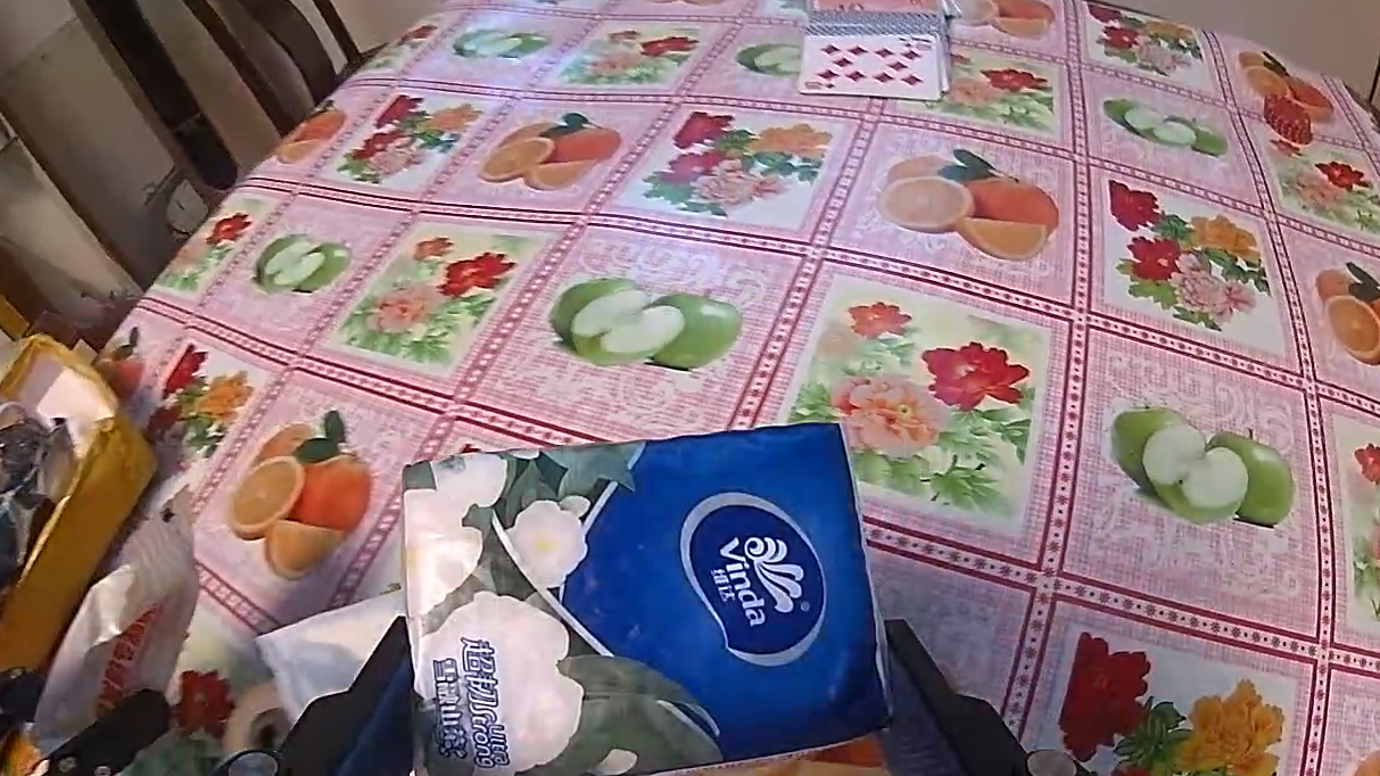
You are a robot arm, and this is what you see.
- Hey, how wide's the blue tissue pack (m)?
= 0.050
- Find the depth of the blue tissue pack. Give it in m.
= 0.097
